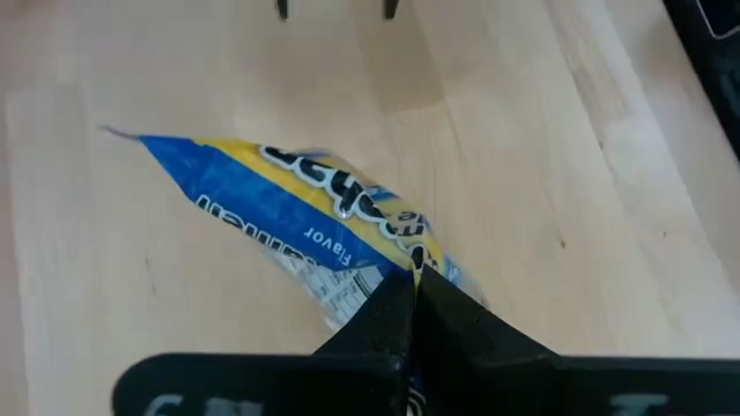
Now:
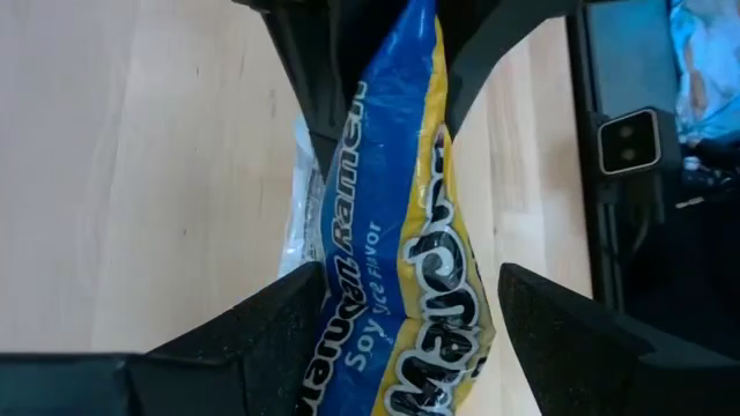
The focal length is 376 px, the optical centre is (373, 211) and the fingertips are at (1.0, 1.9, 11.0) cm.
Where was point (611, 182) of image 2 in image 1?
[727, 45]
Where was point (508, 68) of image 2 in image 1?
out of view
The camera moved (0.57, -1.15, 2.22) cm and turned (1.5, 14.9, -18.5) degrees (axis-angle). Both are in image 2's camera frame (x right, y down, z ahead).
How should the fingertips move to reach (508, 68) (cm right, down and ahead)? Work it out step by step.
Same point in image 1: out of view, so can't triangulate
Depth ~ 30.4 cm
Right of the camera ~ 11.0 cm
Down from the camera ~ -11.7 cm
From the fingertips = (right, down, depth) - fingertips = (11.0, -11.7, 30.4) - (1.0, 1.9, 11.0) = (10.0, -13.6, 19.4) cm
Would the fingertips close on that exact spot? no
